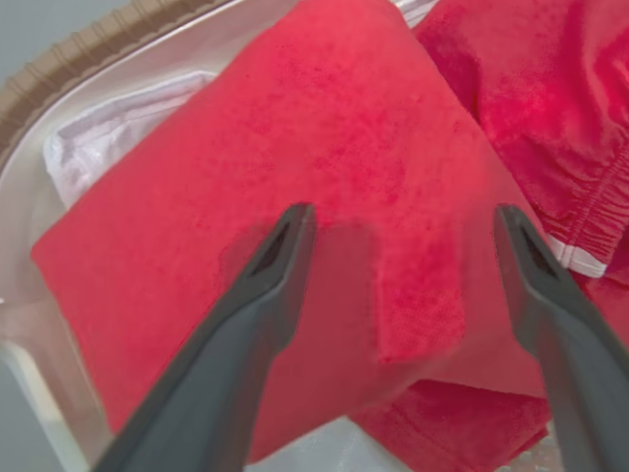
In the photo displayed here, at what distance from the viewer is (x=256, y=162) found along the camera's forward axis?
11.0 cm

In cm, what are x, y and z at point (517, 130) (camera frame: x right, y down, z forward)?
(7.5, -3.9, 15.4)

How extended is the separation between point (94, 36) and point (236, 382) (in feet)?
0.372

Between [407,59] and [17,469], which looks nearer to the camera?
[407,59]

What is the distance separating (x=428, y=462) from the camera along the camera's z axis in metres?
0.193

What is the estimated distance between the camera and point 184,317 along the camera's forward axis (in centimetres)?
11.6

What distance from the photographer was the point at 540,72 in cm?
14.6

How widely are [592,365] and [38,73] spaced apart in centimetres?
15.3

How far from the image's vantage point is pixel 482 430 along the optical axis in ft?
0.613

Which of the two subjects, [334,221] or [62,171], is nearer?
[334,221]

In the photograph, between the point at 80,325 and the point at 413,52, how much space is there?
0.113 metres

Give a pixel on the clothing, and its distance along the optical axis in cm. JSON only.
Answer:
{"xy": [355, 127], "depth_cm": 10.6}

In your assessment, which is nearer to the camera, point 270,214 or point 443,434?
point 270,214

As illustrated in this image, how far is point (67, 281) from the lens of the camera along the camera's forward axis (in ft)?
0.422

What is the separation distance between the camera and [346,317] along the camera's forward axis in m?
0.108

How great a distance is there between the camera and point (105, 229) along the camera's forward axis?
12.3 cm

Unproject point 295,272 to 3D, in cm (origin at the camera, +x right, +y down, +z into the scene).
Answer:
(-0.3, 0.7, 9.1)

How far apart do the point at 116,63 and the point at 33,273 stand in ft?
0.227

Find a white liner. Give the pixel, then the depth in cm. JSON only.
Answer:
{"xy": [108, 135], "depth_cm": 15.5}
